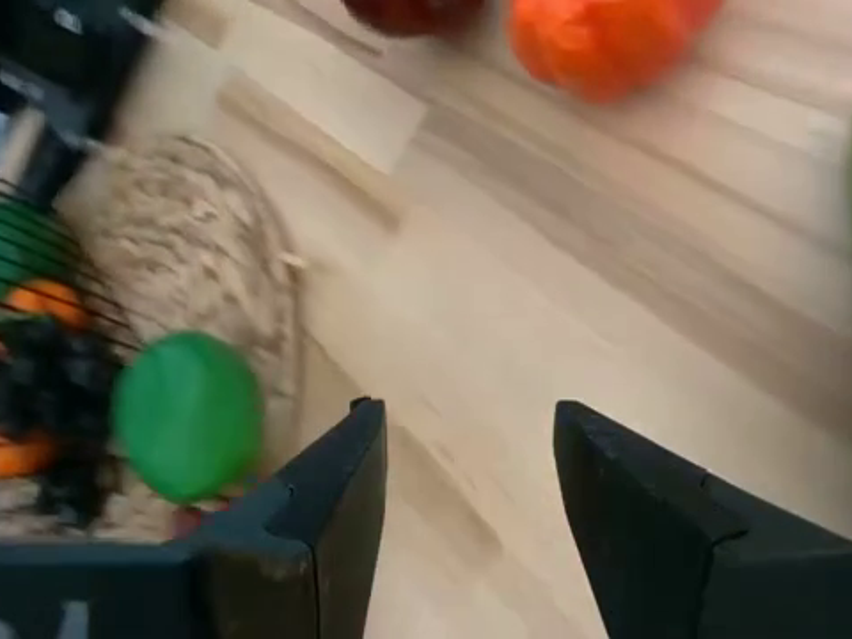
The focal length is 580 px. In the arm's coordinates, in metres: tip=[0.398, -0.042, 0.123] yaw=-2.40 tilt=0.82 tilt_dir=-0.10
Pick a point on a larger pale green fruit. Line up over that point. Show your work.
Larger pale green fruit: at (11, 249)
Where the gripper would land: (654, 434)
Offset right in the picture ≈ -0.412 m
Offset up in the picture ≈ 0.135 m
Picture right, in the arm's axes = (cos(yaw), sin(yaw)) = (cos(-2.40), sin(-2.40)) = (-0.737, -0.675)
Picture up, in the arm's axes = (-sin(yaw), cos(yaw)) = (0.675, -0.737)
Move = offset right · picture right + offset up · picture up = -0.412 · (-0.737, -0.675) + 0.135 · (0.675, -0.737) = (0.395, 0.179) m
Target = tip + move = (0.398, -0.042) + (0.395, 0.179) = (0.793, 0.137) m
Length of the move = √(0.395² + 0.179²) = 0.434 m
Lined up already (within 0.02 m)? 0.434 ≥ 0.02, so no
